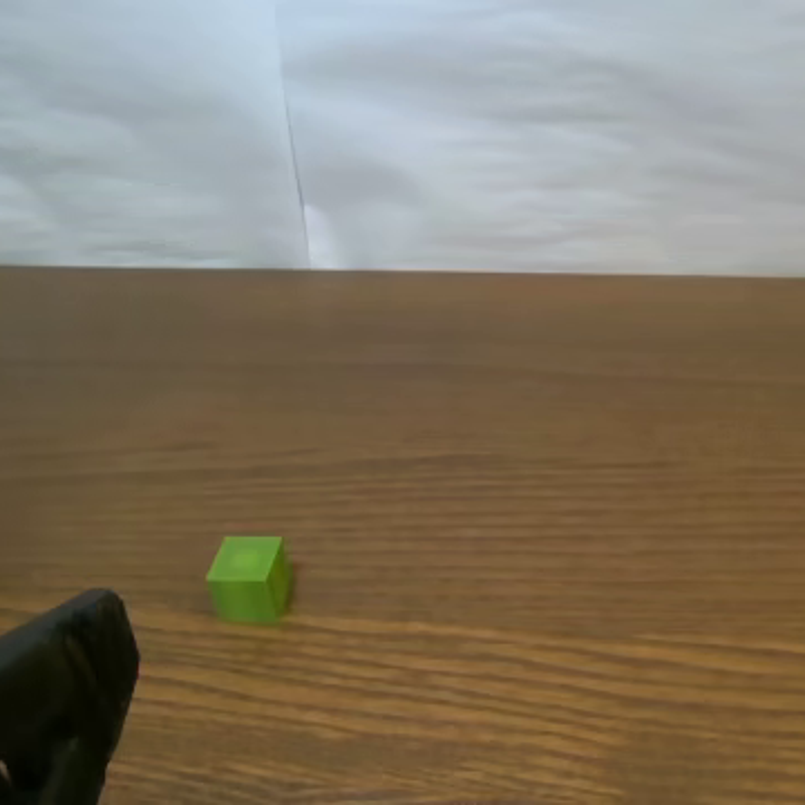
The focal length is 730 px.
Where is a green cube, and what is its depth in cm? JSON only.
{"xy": [249, 578], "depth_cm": 30.5}
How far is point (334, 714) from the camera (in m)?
0.278
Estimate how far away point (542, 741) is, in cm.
26.7
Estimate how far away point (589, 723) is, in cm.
27.3
